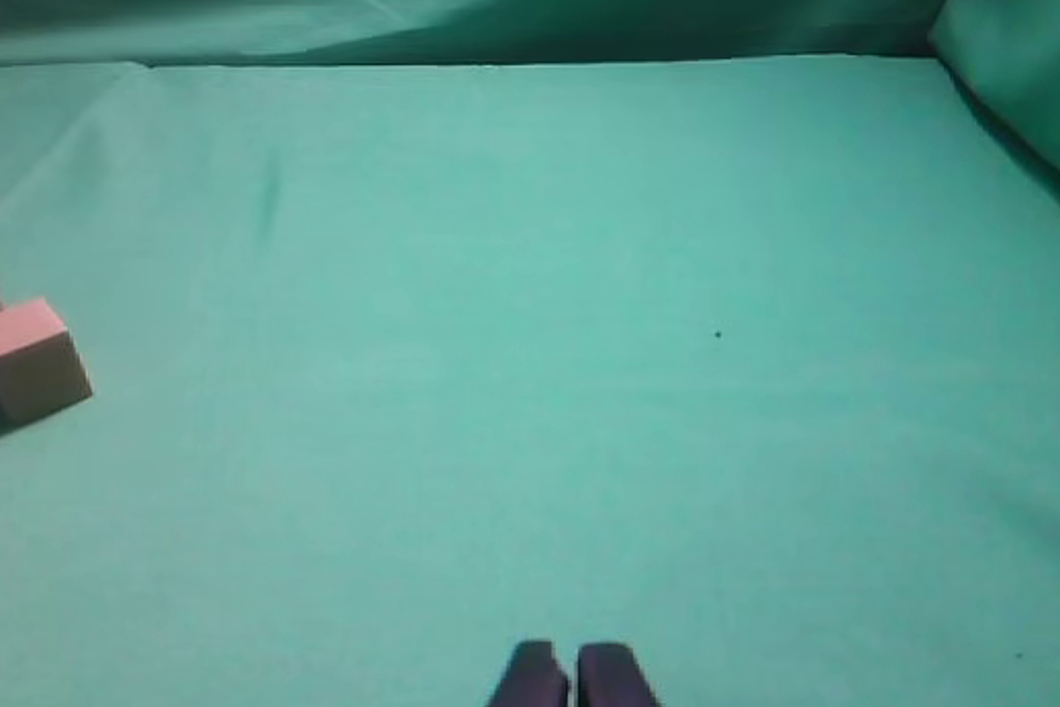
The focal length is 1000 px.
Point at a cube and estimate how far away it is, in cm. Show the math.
Pixel: (25, 350)
Opposite edges: (6, 309), (50, 411)
Size in the image = sqrt((50 - 6)^2 + (411 - 309)^2) = 111 px
Physical size: about 4.0 cm
Depth = focal length * physical size / size in the image = 1000 * 4.0 / 111 = 36.0 cm
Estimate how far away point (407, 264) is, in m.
0.443
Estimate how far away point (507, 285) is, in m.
0.427
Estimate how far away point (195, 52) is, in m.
0.690
